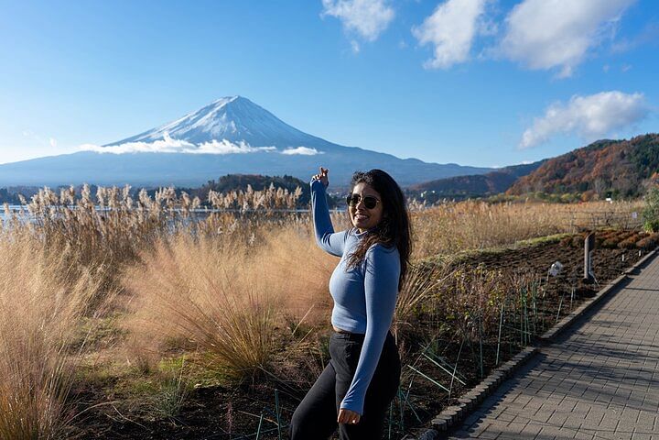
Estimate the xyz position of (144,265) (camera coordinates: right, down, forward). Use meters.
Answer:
(-2.56, 0.63, 8.01)

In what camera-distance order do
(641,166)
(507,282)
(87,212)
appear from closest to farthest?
1. (507,282)
2. (87,212)
3. (641,166)

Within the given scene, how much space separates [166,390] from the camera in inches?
165

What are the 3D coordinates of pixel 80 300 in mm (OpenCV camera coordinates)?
(-1949, 626, 4535)

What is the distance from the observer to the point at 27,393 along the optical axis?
3.29 m

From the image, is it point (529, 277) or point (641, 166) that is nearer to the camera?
point (529, 277)

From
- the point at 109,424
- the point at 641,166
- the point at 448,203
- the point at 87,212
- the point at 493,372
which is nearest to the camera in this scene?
the point at 109,424

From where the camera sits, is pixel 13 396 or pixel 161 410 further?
pixel 161 410

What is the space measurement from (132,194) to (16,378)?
33.3 feet

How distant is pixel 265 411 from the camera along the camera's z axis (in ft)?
13.8

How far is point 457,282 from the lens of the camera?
7402mm

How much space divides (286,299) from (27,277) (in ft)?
8.42

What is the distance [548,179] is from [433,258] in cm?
6586

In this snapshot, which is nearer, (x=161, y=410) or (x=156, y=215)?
(x=161, y=410)

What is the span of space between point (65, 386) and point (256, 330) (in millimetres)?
1548

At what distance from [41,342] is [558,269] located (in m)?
8.91

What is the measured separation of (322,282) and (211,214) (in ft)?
19.4

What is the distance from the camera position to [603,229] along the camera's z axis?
891 inches

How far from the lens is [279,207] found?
12820mm

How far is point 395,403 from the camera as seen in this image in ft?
14.3

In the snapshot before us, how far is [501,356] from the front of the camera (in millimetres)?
5969

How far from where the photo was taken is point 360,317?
265 centimetres

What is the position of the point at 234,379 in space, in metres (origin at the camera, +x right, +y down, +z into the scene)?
(-0.77, 1.29, 4.70)
